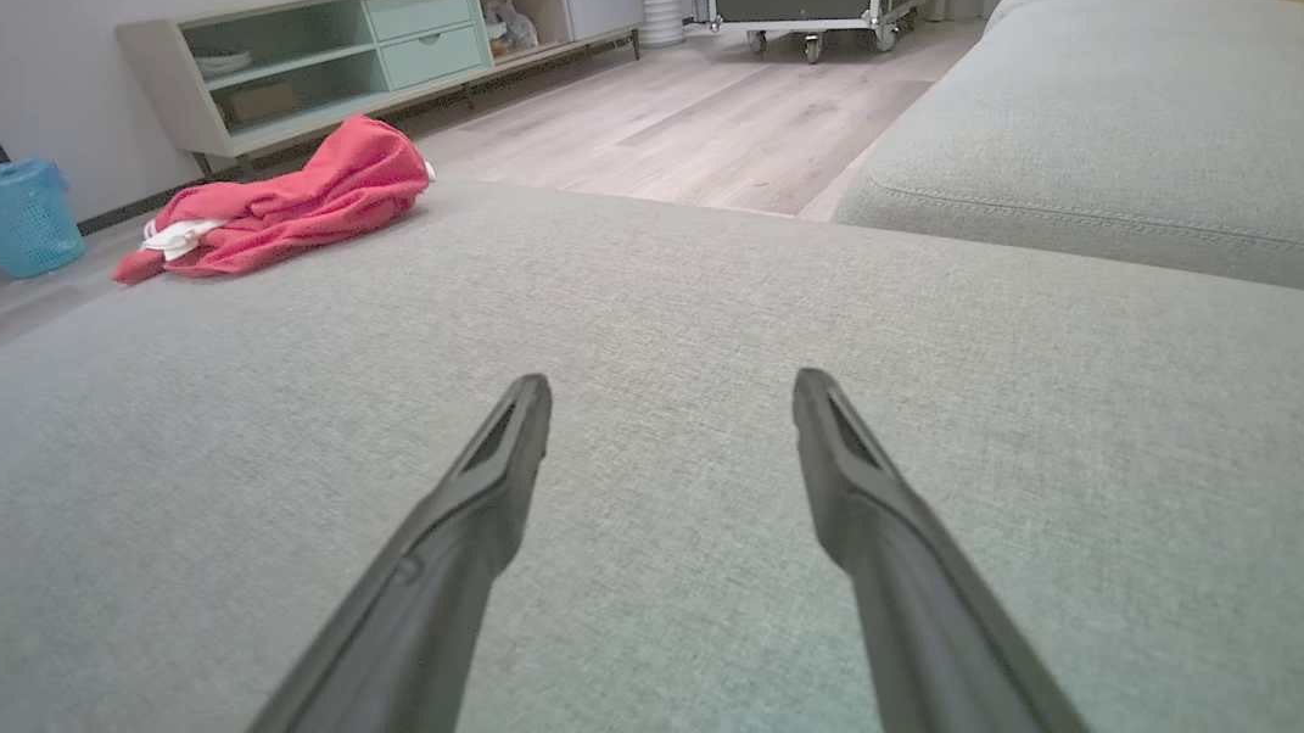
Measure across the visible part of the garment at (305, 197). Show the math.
Physical size: about 24.5 cm
Endpoints: (115, 279), (415, 151)
Size in pixels = sqrt((415 - 115)^2 + (279 - 151)^2) = 326 px
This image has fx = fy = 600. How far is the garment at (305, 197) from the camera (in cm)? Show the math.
Depth = focal length * physical size / size in pixels = 600 * 24.5 / 326 = 45.1 cm
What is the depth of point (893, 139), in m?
0.597
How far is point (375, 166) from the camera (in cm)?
43.7
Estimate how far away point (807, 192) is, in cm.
137.2
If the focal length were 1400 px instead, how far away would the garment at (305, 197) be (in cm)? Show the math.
Depth = focal length * physical size / size in pixels = 1400 * 24.5 / 326 = 105.2 cm
